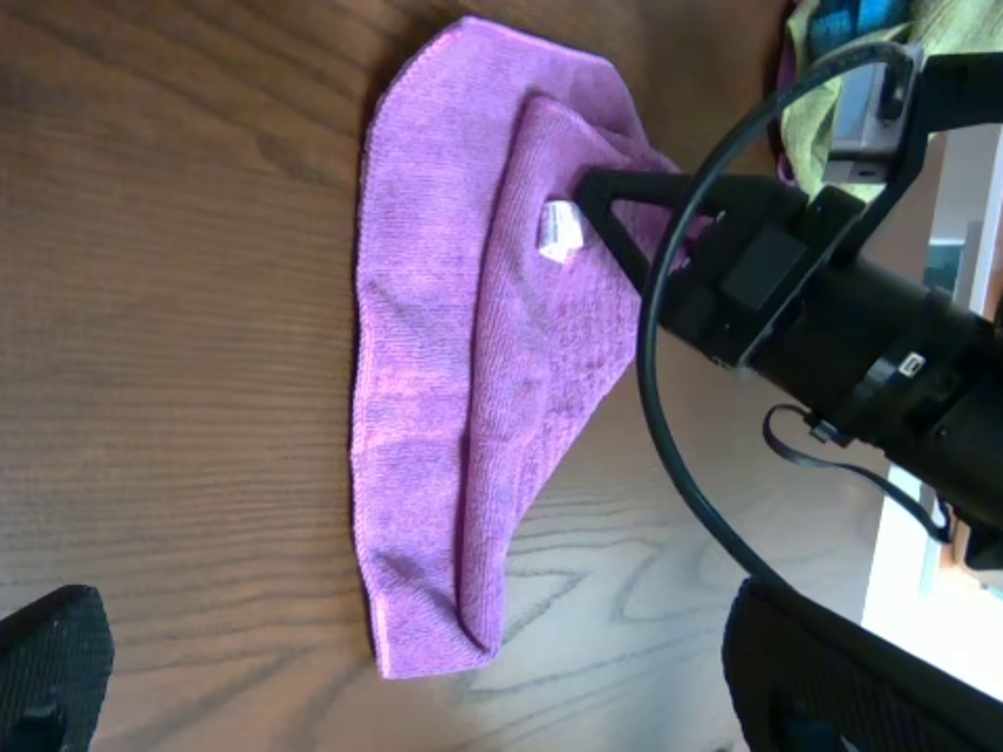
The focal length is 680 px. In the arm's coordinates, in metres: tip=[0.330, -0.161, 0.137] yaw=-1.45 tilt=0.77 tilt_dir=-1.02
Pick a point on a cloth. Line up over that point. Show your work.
Cloth: at (498, 326)
Going straight down, the gripper lands at: (76, 426)
Offset right in the picture ~ 0.172 m
Offset up in the picture ~ 0.022 m
Picture right, in the arm's axes = (cos(yaw), sin(yaw)) = (cos(-1.45), sin(-1.45)) = (0.121, -0.993)
Picture up, in the arm's axes = (-sin(yaw), cos(yaw)) = (0.993, 0.121)
Move = offset right * picture right + offset up * picture up = 0.172 * (0.121, -0.993) + 0.022 * (0.993, 0.121) = (0.043, -0.168) m
Target = tip + move = (0.330, -0.161) + (0.043, -0.168) = (0.373, -0.329) m
Distance to move = sqrt(0.043**2 + (-0.168)**2) = 0.173 m
Lined up to begin with (within 0.02 m)? 0.173 >= 0.02, so no
